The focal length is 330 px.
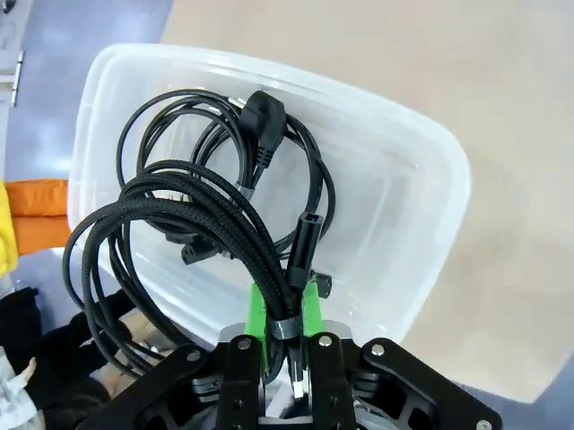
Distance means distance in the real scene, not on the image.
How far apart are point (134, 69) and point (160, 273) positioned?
0.656 ft

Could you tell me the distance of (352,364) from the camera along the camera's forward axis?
98 mm

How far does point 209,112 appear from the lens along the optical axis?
29.8 centimetres

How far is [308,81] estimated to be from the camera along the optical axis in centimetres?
18.7

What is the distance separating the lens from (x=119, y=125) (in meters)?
0.302

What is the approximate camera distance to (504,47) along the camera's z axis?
222mm

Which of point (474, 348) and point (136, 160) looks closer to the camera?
point (474, 348)

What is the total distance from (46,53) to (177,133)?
7.727 feet

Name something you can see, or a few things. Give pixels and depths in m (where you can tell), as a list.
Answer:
- clear bin (429,170)
- braided coil (162,215): 0.125 m

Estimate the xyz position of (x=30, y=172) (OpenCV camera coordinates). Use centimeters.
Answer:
(-195.5, -37.2, 190.6)

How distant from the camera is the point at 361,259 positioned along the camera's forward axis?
30.4cm

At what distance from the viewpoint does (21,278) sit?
7.238 ft

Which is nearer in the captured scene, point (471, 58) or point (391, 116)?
point (391, 116)

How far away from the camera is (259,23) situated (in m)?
0.298

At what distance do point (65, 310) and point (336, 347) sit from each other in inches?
103.49

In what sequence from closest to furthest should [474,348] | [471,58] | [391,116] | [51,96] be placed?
[391,116] → [471,58] → [474,348] → [51,96]

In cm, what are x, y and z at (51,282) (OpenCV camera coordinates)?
(-180.1, 47.0, 199.9)

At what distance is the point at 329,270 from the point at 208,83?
219 millimetres
